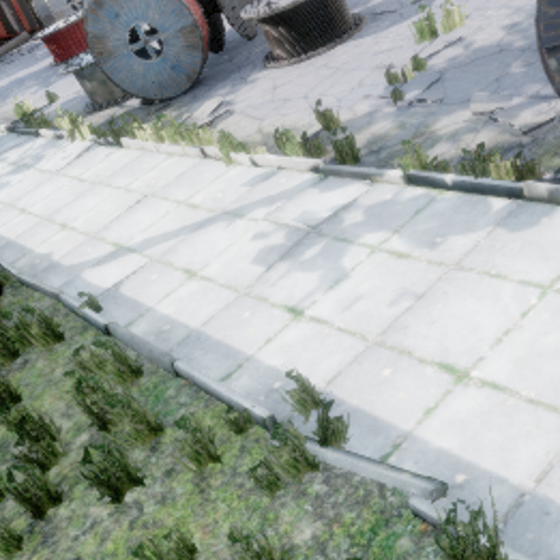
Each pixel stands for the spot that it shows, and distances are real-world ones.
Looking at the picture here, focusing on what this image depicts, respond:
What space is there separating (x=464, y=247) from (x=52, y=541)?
399cm

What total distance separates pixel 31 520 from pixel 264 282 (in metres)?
2.95

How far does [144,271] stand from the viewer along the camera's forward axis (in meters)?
8.56

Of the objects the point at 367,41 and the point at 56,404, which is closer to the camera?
the point at 56,404

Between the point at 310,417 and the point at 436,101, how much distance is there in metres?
5.33

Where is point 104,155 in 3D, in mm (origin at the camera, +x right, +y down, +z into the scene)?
(-2936, -2037, 13663)

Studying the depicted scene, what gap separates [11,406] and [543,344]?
4.71 meters

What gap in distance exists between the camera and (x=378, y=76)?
10721 mm

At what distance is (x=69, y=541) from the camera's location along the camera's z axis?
509 centimetres

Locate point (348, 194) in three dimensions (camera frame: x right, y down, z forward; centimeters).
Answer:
(80, -89, 778)

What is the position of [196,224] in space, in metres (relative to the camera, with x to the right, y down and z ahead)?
(-0.94, -0.60, 9.06)

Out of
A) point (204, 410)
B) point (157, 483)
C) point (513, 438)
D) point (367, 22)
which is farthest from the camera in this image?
point (367, 22)

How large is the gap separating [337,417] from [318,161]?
4654 mm

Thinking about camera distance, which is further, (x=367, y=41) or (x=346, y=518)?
(x=367, y=41)

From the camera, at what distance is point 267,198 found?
8750mm

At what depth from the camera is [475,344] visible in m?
4.79

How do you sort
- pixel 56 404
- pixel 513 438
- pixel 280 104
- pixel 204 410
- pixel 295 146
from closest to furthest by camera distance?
pixel 513 438 < pixel 204 410 < pixel 56 404 < pixel 295 146 < pixel 280 104

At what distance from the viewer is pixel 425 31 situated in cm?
1080

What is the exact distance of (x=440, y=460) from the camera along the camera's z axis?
13.2ft

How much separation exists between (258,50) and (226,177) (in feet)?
20.4

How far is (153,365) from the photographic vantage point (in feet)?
21.8

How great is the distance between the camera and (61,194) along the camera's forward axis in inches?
503

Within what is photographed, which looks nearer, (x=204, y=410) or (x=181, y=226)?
(x=204, y=410)
